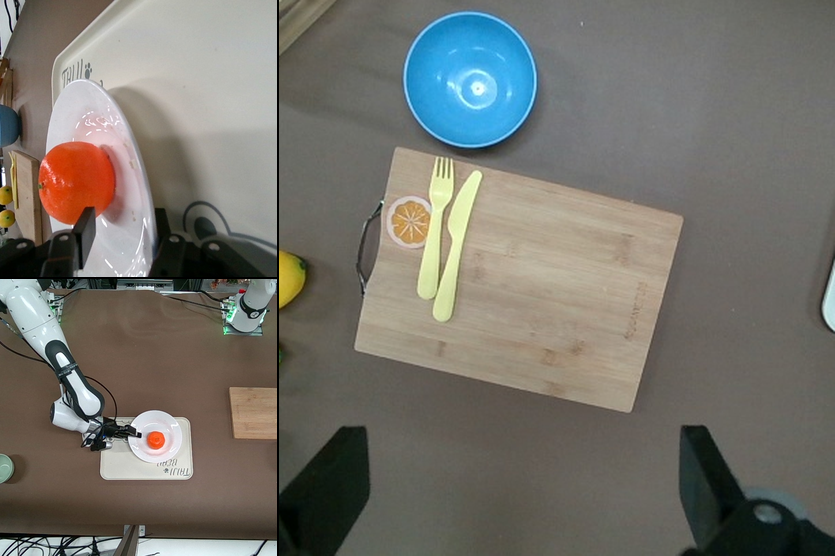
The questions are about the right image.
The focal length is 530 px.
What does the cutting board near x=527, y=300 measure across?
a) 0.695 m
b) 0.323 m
b)

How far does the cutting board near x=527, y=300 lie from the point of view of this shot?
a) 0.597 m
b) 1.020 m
a)

